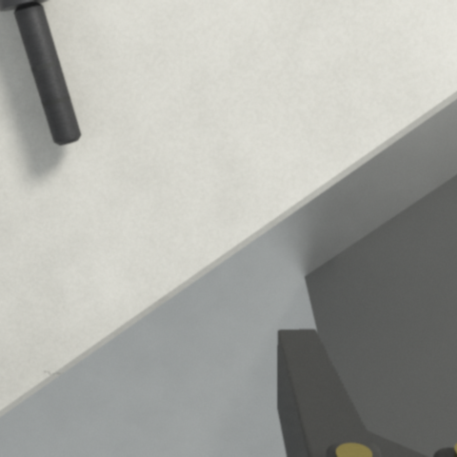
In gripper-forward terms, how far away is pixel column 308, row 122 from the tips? Roughly 3.5 centimeters ahead of the tips.
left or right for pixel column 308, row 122 It's right for pixel column 308, row 122.
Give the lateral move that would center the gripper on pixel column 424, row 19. Just about 7.7 centimeters to the right.
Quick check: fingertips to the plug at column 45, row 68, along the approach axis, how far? 2.9 centimeters.
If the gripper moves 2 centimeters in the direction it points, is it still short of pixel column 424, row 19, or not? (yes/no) Yes
